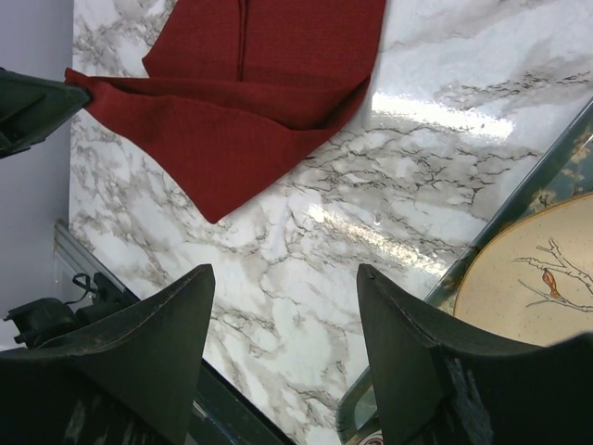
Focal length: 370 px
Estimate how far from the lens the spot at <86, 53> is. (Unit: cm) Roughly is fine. Roughly 58 centimeters.
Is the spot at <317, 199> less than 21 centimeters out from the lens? No.
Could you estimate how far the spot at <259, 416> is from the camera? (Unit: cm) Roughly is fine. Roughly 44 centimeters.
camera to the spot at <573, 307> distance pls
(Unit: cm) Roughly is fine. Roughly 22 centimeters.
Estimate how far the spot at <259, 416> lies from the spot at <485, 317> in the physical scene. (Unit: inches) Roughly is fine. Roughly 12 inches.
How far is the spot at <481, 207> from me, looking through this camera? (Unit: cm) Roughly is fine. Roughly 26 centimeters.
